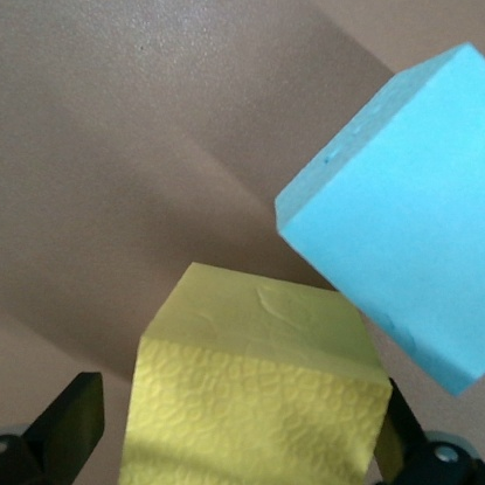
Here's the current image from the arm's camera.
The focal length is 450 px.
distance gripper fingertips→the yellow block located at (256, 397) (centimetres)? 6.2 centimetres
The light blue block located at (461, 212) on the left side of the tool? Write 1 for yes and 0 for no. 0
